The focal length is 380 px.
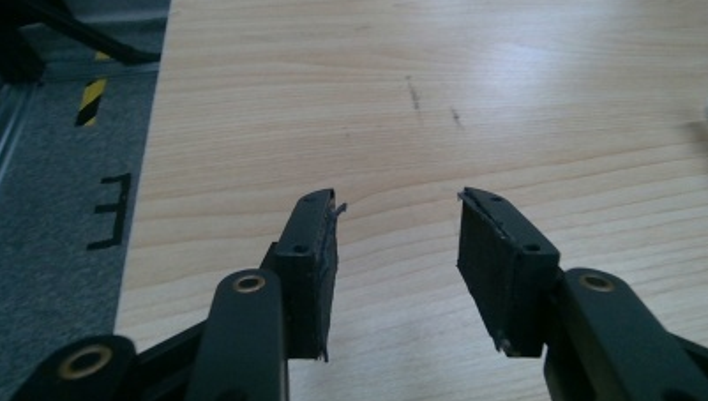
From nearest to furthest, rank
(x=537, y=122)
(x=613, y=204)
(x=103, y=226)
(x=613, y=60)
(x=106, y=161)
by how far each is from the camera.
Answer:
1. (x=613, y=204)
2. (x=537, y=122)
3. (x=613, y=60)
4. (x=103, y=226)
5. (x=106, y=161)

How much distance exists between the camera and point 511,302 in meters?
0.076

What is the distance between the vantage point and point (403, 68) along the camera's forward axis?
0.243m

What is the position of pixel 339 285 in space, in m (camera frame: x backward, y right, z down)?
(-0.163, -0.006, 0.036)

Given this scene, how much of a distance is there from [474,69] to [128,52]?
128.5cm

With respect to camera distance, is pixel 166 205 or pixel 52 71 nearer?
pixel 166 205

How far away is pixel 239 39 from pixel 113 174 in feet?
3.007

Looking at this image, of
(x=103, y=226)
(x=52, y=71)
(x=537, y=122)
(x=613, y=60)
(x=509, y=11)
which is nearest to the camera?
(x=537, y=122)

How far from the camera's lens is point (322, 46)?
0.254 meters

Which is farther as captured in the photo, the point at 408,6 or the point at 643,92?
the point at 408,6

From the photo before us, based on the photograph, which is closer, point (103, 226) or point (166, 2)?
point (103, 226)

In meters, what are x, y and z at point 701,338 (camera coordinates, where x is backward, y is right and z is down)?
(-0.152, 0.141, 0.056)

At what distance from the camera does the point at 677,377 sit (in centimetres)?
4.8

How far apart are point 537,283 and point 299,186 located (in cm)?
13.6

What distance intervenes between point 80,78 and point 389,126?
1350 mm

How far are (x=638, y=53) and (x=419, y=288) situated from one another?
9.30 inches

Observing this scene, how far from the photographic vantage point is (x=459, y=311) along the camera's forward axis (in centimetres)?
15.8

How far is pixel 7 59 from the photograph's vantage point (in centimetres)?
110.0

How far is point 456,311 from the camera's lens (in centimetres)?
15.8

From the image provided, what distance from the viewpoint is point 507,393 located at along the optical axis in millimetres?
141

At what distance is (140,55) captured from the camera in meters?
1.205

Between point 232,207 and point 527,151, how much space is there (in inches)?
6.20

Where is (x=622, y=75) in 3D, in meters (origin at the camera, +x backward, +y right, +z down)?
(-0.244, 0.175, -0.082)
